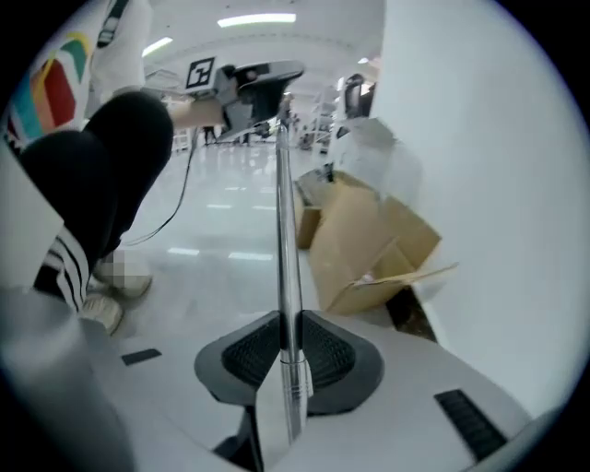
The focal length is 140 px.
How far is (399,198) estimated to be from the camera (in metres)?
0.294

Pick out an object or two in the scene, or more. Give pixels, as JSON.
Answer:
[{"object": "handle", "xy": [285, 231]}]

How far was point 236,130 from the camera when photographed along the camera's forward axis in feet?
0.610

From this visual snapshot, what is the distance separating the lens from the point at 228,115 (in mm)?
167

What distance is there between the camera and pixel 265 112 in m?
0.197
